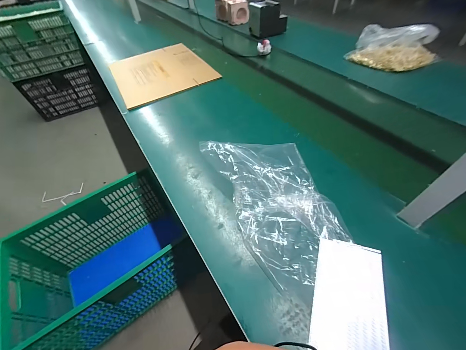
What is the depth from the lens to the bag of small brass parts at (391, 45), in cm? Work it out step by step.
Edges: (343, 56), (437, 57)
Real size across the line of sight ≈ 39.5 cm
Apparent size = sqrt((437 - 343)^2 + (57 - 56)^2) = 94 px
Focal length ≈ 210 px
Distance = focal length * real size / apparent size = 210 * 39.5 / 94 = 88.2 cm
